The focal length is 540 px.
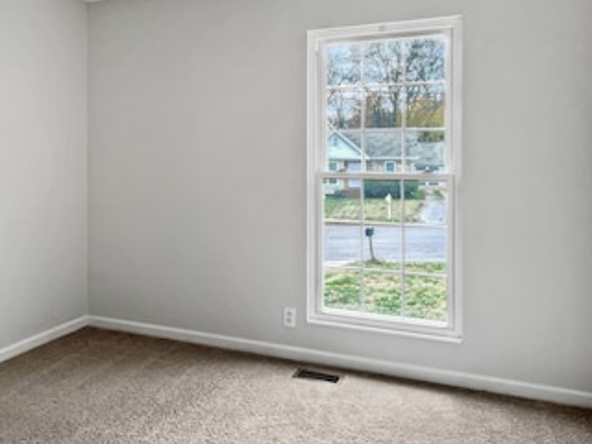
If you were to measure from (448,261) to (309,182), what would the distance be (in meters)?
0.97

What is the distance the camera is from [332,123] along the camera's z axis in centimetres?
343

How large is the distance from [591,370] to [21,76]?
3832 mm

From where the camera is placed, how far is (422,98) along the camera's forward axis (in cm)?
318

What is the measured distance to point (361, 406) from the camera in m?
2.96

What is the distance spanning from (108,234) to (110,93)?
3.51 feet

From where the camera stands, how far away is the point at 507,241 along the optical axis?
3041 mm

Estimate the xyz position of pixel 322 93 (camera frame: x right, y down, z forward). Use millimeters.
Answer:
(167, -835, 3410)

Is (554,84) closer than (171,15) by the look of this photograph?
Yes

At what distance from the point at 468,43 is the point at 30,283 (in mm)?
3213

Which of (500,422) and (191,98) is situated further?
(191,98)

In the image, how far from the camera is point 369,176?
334 centimetres

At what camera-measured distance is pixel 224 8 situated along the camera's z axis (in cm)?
354

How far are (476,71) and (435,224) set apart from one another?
91 centimetres

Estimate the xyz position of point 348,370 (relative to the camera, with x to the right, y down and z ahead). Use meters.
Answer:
(0.32, 0.91, 3.44)

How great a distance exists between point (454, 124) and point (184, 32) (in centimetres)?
195

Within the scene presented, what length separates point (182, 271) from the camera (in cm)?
387

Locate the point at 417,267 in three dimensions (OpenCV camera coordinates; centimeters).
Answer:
(72, 26, 330)

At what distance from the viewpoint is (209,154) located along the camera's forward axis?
3.69 meters

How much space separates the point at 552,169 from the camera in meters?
2.92

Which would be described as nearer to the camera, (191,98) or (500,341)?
(500,341)
